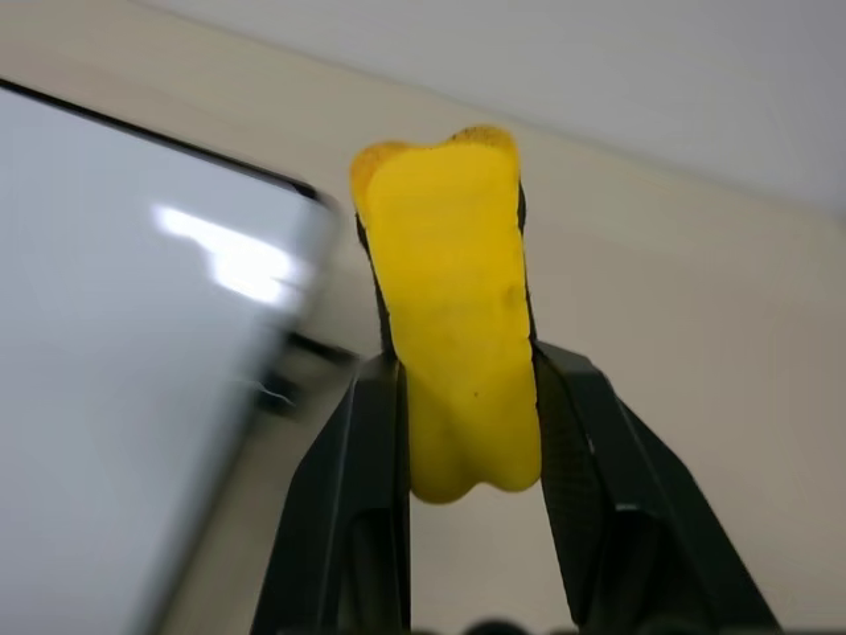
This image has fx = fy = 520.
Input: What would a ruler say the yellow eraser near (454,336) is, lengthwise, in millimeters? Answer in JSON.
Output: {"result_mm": 60}
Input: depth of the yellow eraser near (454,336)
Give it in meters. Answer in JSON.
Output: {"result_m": 0.090}
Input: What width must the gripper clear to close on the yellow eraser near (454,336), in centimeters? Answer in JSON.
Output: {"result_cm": 2.5}
